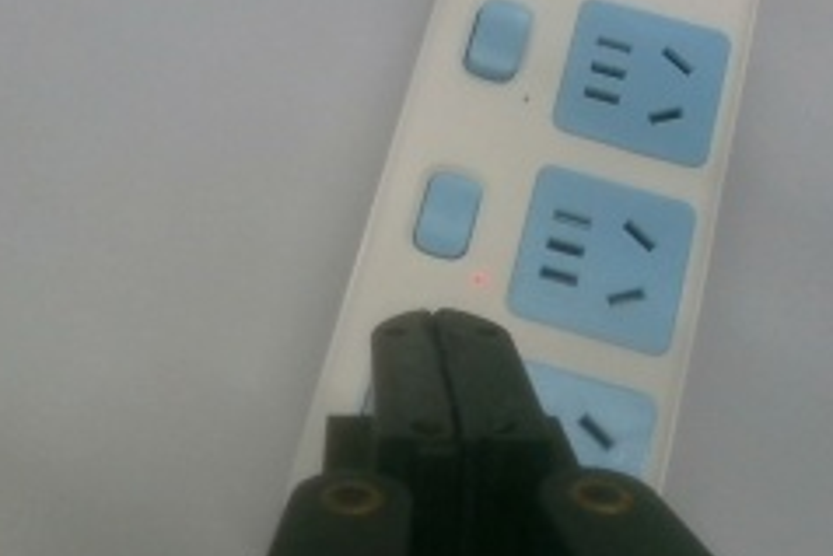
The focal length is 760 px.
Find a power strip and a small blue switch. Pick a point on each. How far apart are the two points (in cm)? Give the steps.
Power strip: at (551, 190), depth: about 15.9 cm
Small blue switch: at (505, 19), depth: about 16.7 cm
Offset across the image: about 4.0 cm
Depth offset = 16.7 - 15.9 = 0.8 cm
Straight-line distance = sqrt(offset across the image^2 + depth offset^2) = sqrt(4.0^2 + 0.8^2) = 4.1 cm
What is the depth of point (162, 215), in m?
0.186
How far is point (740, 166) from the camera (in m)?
0.194
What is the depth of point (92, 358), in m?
0.179
